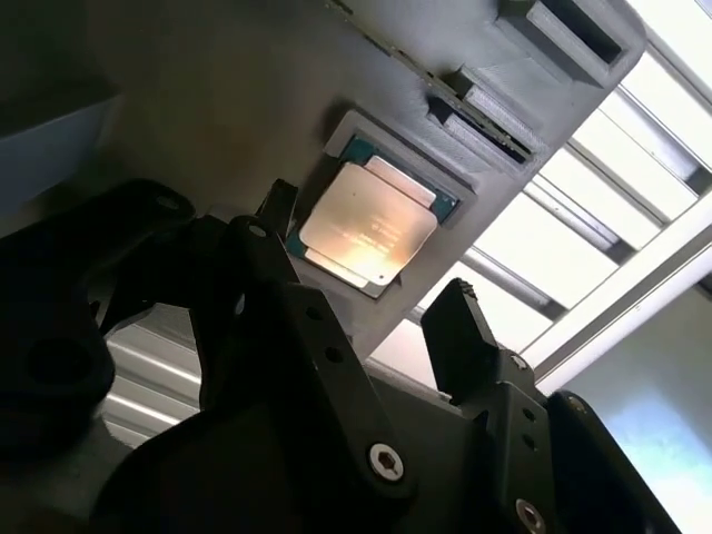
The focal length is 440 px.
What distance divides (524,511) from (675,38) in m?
0.17

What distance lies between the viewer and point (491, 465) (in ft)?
0.25

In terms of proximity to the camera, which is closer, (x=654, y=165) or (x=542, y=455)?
(x=542, y=455)

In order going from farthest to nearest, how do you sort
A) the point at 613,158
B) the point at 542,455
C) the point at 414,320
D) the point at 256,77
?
the point at 414,320 → the point at 613,158 → the point at 256,77 → the point at 542,455

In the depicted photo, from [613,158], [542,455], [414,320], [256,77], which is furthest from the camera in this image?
[414,320]

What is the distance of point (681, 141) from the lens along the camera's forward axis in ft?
0.56

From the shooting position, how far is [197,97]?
154 mm

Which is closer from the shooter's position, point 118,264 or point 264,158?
point 118,264

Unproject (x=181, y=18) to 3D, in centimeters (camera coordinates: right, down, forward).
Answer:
(-5.6, -8.0, 14.1)

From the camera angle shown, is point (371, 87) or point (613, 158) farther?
point (613, 158)

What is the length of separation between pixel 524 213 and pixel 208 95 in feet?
0.44

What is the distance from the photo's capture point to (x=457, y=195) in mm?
163

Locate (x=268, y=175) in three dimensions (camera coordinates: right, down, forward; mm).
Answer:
(-33, -35, 168)

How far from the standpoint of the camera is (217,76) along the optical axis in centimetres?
15.0

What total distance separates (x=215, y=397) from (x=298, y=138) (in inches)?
4.09

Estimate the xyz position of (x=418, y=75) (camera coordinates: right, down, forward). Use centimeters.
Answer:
(2.1, -6.4, 14.8)

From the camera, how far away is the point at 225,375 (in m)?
0.09

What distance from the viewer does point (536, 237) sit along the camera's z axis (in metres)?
0.19

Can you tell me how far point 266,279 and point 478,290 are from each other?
13.9 centimetres

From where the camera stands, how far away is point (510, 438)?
8.1 cm

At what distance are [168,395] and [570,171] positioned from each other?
0.23 metres

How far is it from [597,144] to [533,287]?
2.72 inches

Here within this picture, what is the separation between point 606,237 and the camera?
0.634ft
